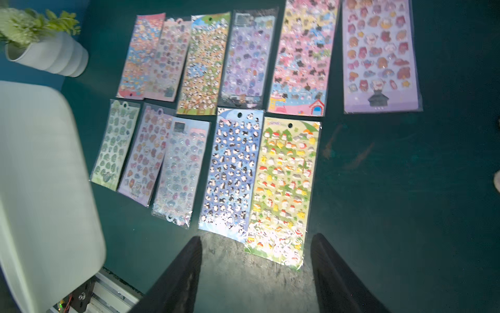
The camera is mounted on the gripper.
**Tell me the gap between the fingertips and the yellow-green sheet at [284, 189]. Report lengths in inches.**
8.3 inches

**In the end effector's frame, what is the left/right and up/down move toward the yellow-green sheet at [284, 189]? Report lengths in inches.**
right 2.1 inches; down 4.0 inches

